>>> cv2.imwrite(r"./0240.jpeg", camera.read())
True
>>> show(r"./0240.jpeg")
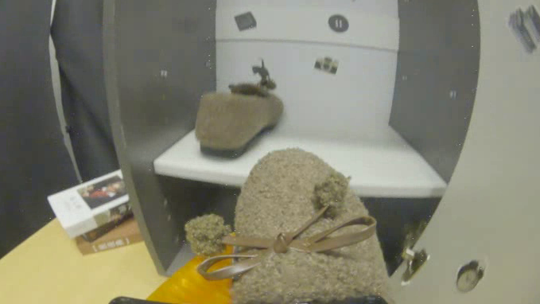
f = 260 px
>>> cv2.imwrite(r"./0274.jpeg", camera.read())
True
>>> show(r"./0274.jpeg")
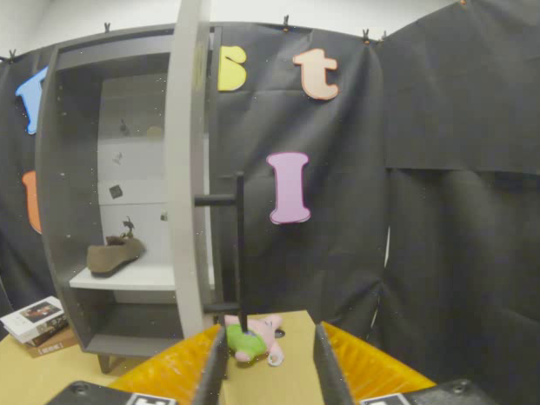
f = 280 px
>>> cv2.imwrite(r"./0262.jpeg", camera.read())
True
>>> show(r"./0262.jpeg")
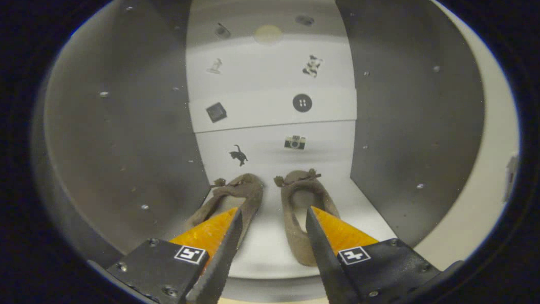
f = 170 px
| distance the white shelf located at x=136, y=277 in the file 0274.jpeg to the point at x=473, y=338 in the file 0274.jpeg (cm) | 112.7 |
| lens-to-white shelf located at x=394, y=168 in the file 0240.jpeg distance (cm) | 30.4 |
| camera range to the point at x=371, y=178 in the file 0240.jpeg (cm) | 28.1 |
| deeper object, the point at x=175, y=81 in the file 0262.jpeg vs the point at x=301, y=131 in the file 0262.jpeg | point at x=301, y=131 in the file 0262.jpeg |
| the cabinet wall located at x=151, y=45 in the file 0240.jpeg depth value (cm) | 24.5 |
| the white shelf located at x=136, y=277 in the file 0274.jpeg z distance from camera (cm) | 59.1 |
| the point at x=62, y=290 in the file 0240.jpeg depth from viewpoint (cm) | 32.3 |
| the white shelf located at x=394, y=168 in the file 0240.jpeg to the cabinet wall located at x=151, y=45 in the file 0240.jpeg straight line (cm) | 33.4 |
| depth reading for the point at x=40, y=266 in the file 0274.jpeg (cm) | 90.9 |
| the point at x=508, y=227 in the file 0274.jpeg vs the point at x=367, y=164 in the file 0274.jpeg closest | point at x=508, y=227 in the file 0274.jpeg |
